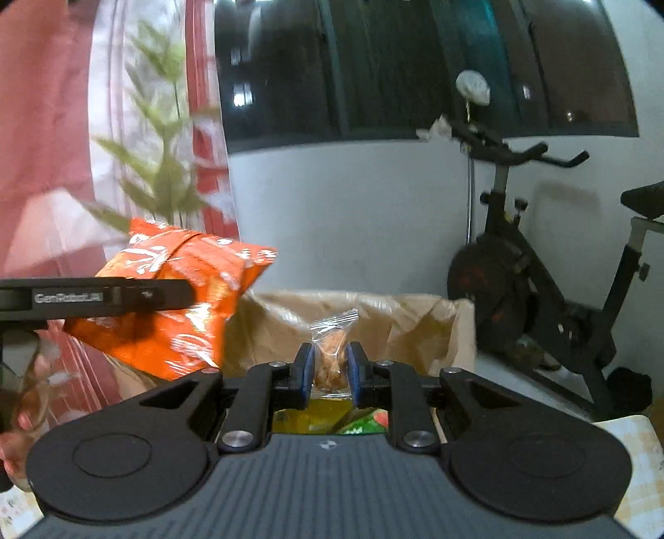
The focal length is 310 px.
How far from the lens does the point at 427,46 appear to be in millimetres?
1326

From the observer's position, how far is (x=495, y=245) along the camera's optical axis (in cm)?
106.5

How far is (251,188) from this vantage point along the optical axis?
3.462ft

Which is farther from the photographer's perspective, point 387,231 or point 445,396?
point 387,231

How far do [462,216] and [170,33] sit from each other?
4.741ft

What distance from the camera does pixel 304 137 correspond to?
3.894ft

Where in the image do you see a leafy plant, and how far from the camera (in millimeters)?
(166,166), 603 millimeters

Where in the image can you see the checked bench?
(631, 452)

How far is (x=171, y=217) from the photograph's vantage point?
0.63 m

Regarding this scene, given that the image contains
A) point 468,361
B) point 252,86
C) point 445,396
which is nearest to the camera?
point 445,396

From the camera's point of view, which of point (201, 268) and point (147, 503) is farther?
point (201, 268)

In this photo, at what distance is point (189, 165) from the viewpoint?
25.81 inches

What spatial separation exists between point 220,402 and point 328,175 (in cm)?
116.4

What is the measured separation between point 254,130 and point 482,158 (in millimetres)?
894

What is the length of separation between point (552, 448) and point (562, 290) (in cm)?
136.4

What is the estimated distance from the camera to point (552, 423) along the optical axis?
0.166 ft

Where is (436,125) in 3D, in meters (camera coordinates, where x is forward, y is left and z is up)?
(1.352, -0.542, 0.744)

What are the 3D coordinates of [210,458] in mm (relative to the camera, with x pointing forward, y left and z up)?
(49, 23, -36)

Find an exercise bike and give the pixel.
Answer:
(535, 265)

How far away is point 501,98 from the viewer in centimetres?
123.5

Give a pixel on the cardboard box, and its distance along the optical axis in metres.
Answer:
[399,324], 0.285 metres
